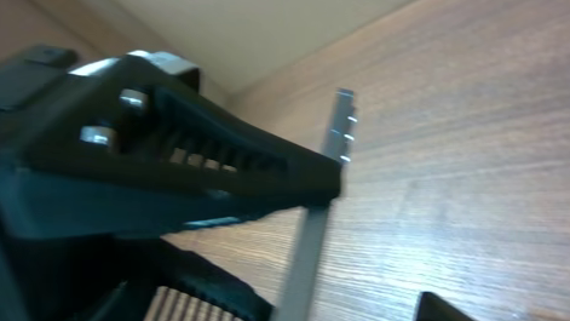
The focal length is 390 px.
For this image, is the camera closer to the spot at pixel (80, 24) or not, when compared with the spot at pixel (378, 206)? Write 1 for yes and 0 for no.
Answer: 0
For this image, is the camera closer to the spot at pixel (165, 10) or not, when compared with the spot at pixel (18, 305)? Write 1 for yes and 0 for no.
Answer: 0
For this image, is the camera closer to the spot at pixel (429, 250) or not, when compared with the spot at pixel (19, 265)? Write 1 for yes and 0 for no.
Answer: 0
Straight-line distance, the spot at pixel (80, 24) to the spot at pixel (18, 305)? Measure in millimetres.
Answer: 807
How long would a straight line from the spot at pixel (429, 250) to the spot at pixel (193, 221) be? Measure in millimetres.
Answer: 235
